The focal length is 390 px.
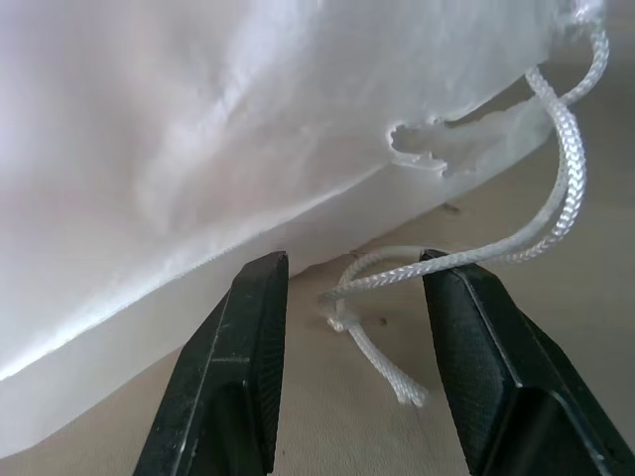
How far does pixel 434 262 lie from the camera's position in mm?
84

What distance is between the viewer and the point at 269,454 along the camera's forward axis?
0.234 feet

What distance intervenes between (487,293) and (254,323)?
0.043m

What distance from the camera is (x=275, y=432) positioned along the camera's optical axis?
75mm

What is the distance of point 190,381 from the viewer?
6.1 cm

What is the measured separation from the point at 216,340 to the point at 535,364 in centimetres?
5.1

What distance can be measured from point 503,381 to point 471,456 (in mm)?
20

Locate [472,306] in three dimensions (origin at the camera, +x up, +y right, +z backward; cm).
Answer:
(-1.2, 2.8, -7.1)

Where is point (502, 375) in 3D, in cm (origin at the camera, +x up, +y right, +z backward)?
(-2.1, 2.8, -6.0)

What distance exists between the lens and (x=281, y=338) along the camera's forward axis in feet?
0.268

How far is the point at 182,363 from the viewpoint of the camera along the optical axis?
0.210 ft

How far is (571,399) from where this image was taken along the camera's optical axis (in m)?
0.058

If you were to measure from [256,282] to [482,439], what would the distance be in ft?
0.161

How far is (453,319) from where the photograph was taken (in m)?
0.079

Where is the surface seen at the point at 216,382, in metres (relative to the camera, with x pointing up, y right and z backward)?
(-0.022, -0.016, -0.060)

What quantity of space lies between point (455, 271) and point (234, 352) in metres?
0.046

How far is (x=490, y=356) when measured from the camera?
0.064 meters
